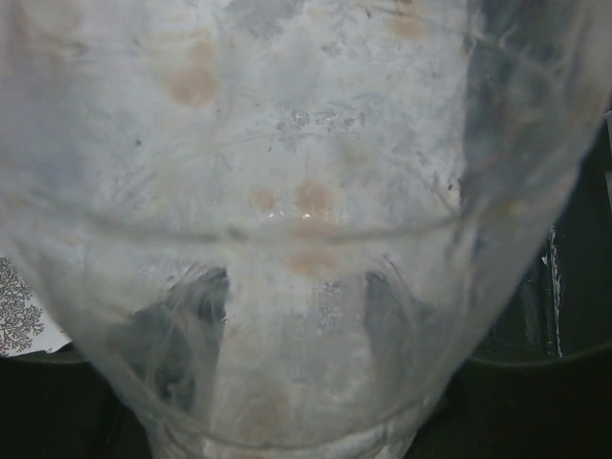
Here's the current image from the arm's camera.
how far away is the spot at 600,289 from the camera in this shot
Write numbers in words.
twenty-seven centimetres
Is the spot at 502,338 or the spot at 466,434 the nearer one?
the spot at 466,434
What depth would a depth sensor at the camera report for the spot at 606,301? Write numbers in words.
twenty-seven centimetres
How long would a straight line from the spot at 502,338 to the spot at 606,301 be? Write numbers in words.
nine centimetres
Looking at this photo, what's the depth of the spot at 529,279? Write numbers in words.
twenty-seven centimetres
What depth would a depth sensor at the camera report for the spot at 521,339? Write numbers in words.
twenty-five centimetres
Judging from the image, how far is the spot at 529,279 from the spot at 171,426? Write numbers in words.
twenty-seven centimetres
